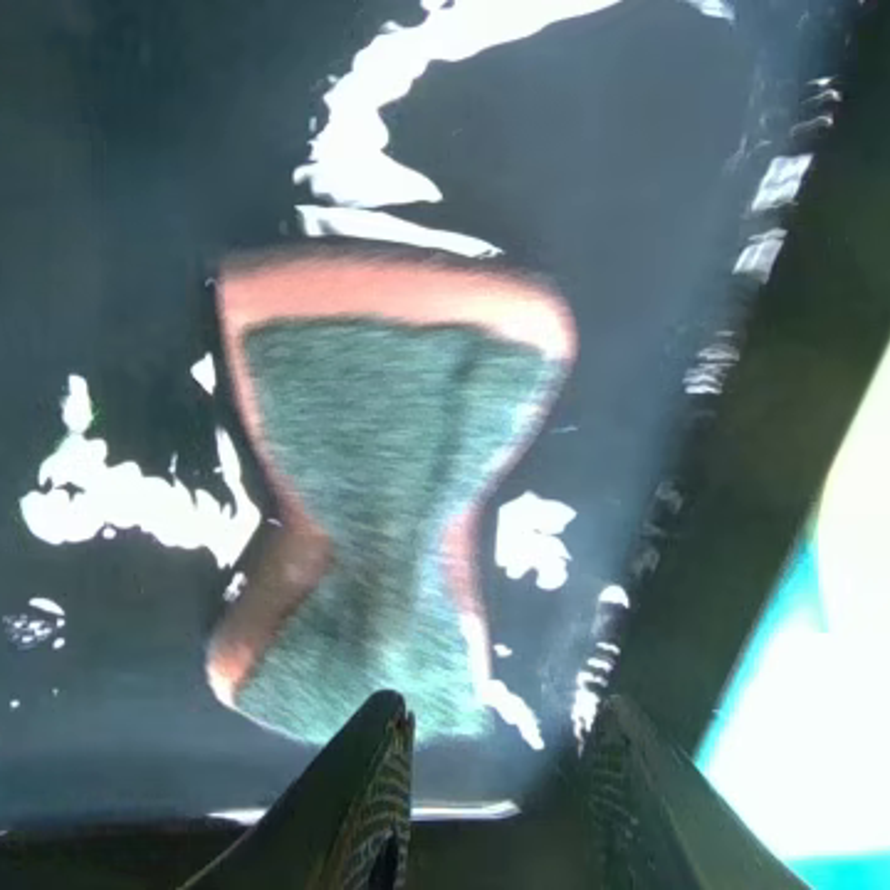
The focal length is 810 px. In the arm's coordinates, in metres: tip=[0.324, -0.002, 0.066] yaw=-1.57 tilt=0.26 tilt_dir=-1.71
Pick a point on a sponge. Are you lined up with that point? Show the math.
Sponge: at (379, 495)
Spot straight below the gripper: (428, 512)
Offset right in the picture ≈ -0.008 m
Offset up in the picture ≈ 0.004 m
Picture right, in the arm's axes = (cos(yaw), sin(yaw)) = (cos(-1.57), sin(-1.57)) = (0.001, -1.000)
Picture up, in the arm's axes = (-sin(yaw), cos(yaw)) = (1.000, 0.001)
Move = offset right × picture right + offset up × picture up = -0.008 × (0.001, -1.000) + 0.004 × (1.000, 0.001) = (0.004, 0.008) m
Goal = tip + move = (0.324, -0.002) + (0.004, 0.008) = (0.328, 0.006) m
Length of the move = √(0.004² + 0.008²) = 0.009 m
Lined up (within 0.02 m)? 0.009 < 0.02, so yes
